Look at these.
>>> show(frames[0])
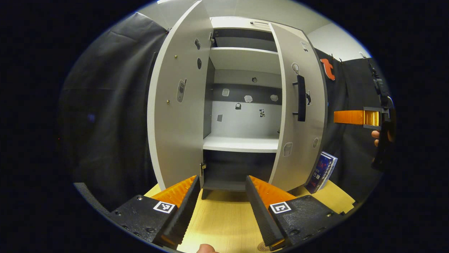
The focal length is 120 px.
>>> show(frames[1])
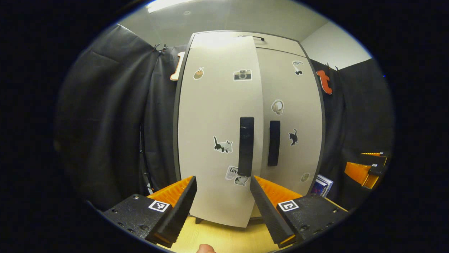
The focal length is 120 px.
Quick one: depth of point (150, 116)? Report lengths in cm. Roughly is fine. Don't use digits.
sixty-seven centimetres

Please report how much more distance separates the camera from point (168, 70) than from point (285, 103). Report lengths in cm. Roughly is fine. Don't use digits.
forty-one centimetres

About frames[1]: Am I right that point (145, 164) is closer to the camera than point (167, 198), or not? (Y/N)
N

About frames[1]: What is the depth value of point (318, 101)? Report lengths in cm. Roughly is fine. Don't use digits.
twenty-nine centimetres

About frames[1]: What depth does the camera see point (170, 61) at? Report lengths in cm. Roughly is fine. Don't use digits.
seventy-one centimetres

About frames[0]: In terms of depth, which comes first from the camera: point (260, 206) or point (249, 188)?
point (260, 206)

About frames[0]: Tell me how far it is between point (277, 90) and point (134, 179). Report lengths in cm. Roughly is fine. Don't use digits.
one hundred thirteen centimetres

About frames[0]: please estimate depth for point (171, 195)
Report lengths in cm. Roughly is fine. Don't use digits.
eight centimetres

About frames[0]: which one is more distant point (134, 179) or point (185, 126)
point (134, 179)

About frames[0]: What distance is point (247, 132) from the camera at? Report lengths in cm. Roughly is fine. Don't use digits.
sixty-four centimetres

